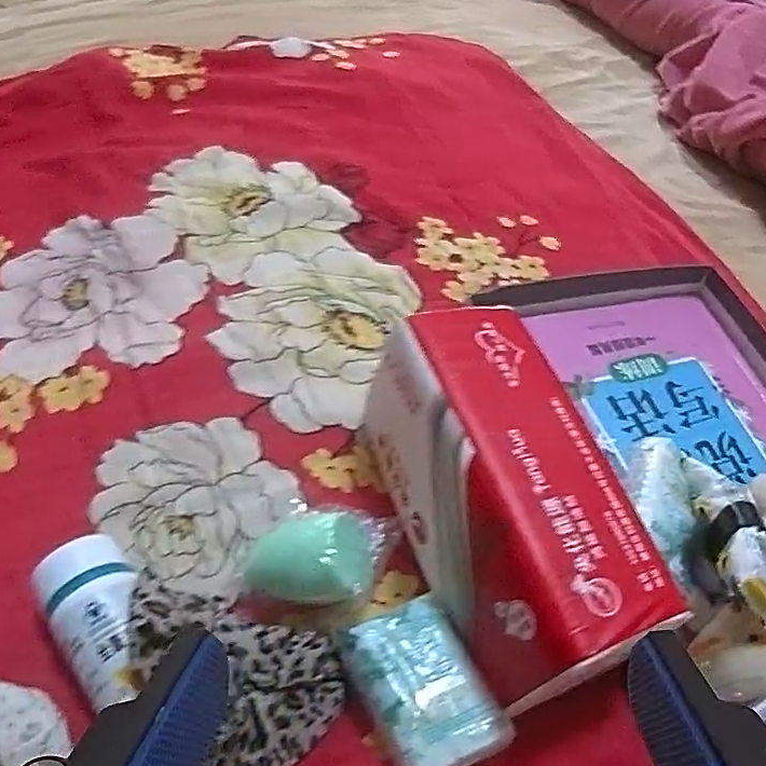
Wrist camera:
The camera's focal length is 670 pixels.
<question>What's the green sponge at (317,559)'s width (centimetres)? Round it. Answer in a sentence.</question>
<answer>From the image, the width of the green sponge at (317,559) is estimated at 6 centimetres.</answer>
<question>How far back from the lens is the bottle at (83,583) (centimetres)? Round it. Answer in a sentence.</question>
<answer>Seen from the camera, the bottle at (83,583) lies at a depth of 25 centimetres.</answer>
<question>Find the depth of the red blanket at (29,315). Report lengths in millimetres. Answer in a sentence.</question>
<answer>From the lens, the red blanket at (29,315) is about 370 millimetres away.</answer>
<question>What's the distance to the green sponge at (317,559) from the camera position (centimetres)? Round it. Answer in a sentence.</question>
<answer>The green sponge at (317,559) has a depth from the camera of 28 centimetres.</answer>
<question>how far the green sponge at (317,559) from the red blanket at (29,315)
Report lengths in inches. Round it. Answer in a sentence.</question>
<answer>In the real scene, the green sponge at (317,559) and the red blanket at (29,315) are separated by 11 inches, point to point.</answer>
